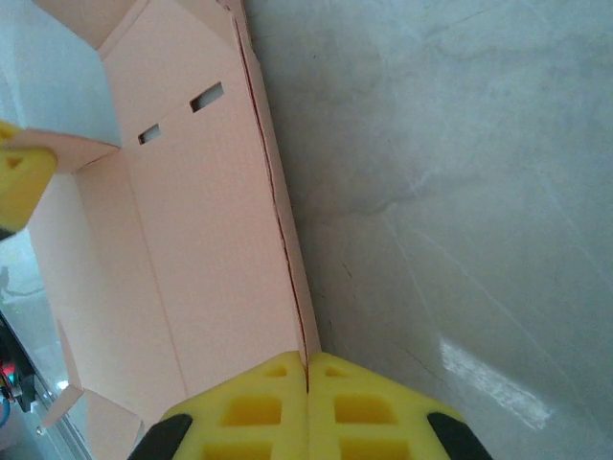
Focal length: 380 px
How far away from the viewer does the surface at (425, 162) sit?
9.4 cm
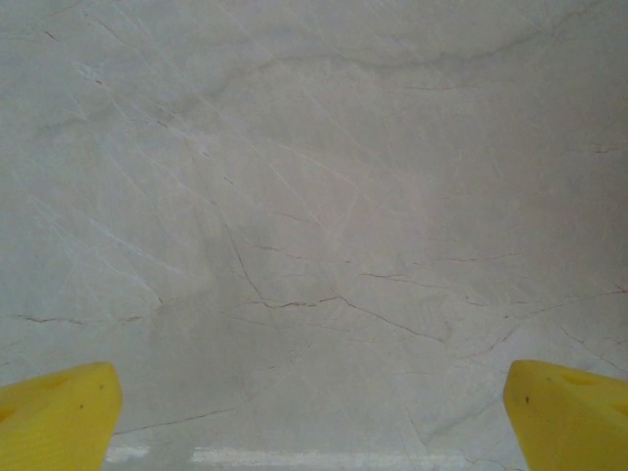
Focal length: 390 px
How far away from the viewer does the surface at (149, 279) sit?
17.2 cm
